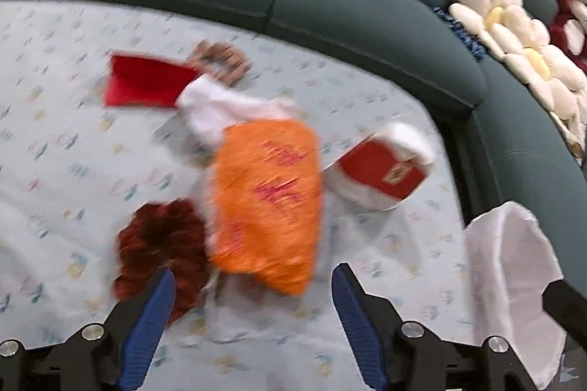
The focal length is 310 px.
1. Pulling the red envelope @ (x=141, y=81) toward the side edge of the photo it's closest to: right or left?
left
2. Hit the red envelope from its right side, as seen in the image: would it move toward the picture's middle?
no
